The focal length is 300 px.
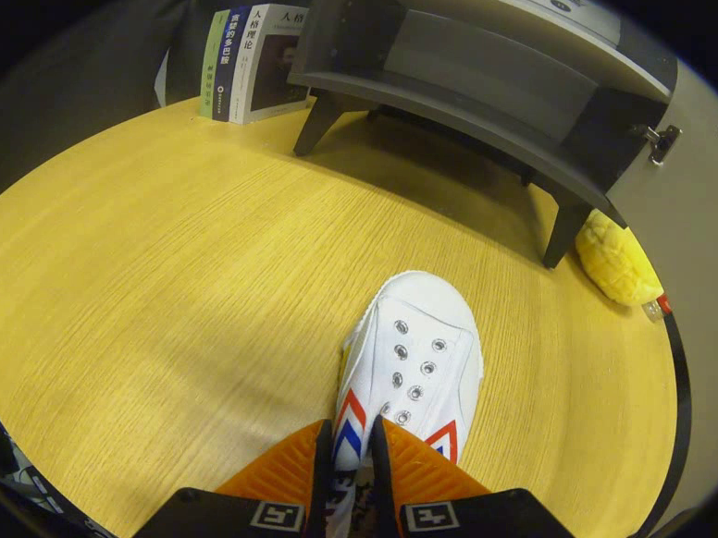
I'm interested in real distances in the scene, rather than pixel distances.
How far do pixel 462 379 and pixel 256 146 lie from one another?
13.57 inches

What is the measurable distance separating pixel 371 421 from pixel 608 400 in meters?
0.256

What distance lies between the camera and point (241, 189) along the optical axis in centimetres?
26.4

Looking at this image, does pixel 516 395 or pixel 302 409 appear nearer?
pixel 302 409

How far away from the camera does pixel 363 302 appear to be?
0.208 metres

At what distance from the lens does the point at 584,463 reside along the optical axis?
0.147 meters

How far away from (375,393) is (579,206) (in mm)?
290

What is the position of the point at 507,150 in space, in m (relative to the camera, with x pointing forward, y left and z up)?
(0.220, -0.125, 0.121)

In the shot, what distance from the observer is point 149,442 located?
0.376 ft

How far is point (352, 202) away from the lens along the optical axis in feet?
0.915

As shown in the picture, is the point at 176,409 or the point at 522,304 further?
the point at 522,304

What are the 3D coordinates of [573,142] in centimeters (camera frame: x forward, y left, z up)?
(35.3, -33.6, 24.7)

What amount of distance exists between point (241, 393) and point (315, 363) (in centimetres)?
5.0

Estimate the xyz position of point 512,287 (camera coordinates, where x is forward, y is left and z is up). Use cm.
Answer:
(25.3, -14.0, -1.6)

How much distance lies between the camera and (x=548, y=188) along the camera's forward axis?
265 mm

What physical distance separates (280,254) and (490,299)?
0.573 feet

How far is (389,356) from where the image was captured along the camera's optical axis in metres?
0.149

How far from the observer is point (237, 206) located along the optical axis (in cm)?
24.8

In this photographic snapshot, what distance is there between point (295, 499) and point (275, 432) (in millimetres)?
80

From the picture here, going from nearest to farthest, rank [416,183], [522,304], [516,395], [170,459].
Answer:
[170,459], [516,395], [522,304], [416,183]

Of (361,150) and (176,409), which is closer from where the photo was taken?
(176,409)

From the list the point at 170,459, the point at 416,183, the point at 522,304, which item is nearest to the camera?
the point at 170,459

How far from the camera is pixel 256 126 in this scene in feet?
1.193
